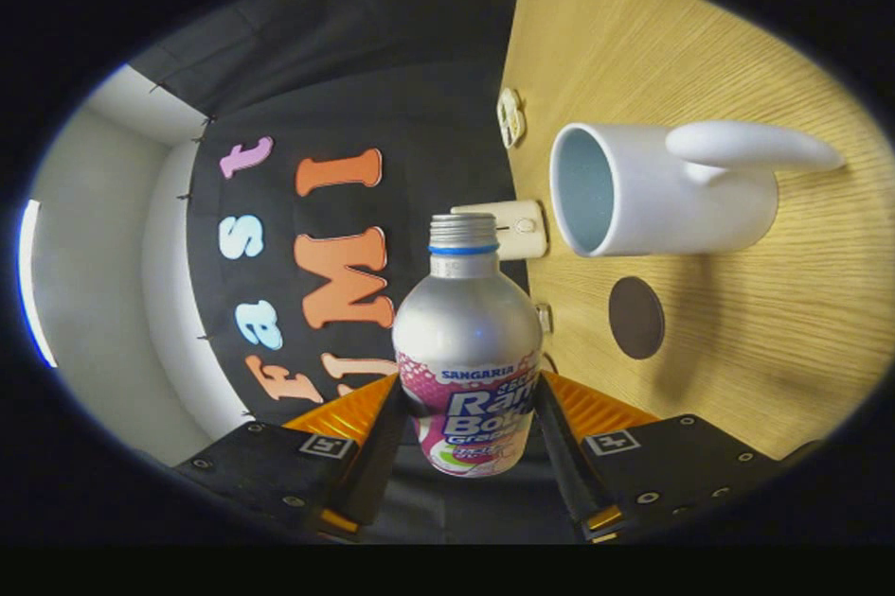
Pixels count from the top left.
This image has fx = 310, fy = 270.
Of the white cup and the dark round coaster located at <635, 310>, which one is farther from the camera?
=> The dark round coaster
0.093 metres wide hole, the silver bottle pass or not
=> Yes
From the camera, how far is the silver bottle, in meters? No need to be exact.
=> Around 0.10 metres
